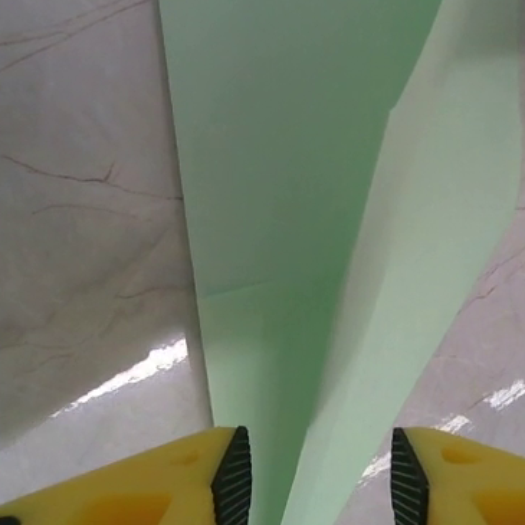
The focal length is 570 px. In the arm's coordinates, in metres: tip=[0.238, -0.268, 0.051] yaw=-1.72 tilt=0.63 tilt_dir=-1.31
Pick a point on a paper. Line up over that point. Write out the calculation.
Paper: at (299, 2)
Going straight down, the gripper lands at: (227, 376)
Offset right in the image ≈ 0.017 m
Offset up in the image ≈ 0.077 m
Image right, in the arm's axes = (cos(yaw), sin(yaw)) = (cos(-1.72), sin(-1.72)) = (-0.149, -0.989)
Image up, in the arm's axes = (-sin(yaw), cos(yaw)) = (0.989, -0.149)
Move = offset right * image right + offset up * image up = 0.017 * (-0.149, -0.989) + 0.077 * (0.989, -0.149) = (0.074, -0.028) m
New position = tip + move = (0.238, -0.268) + (0.074, -0.028) = (0.312, -0.296) m
Length of the move = sqrt(0.074^2 + (-0.028)^2) = 0.079 m
Lined up before the move (within 0.02 m)? 0.079 >= 0.02, so no
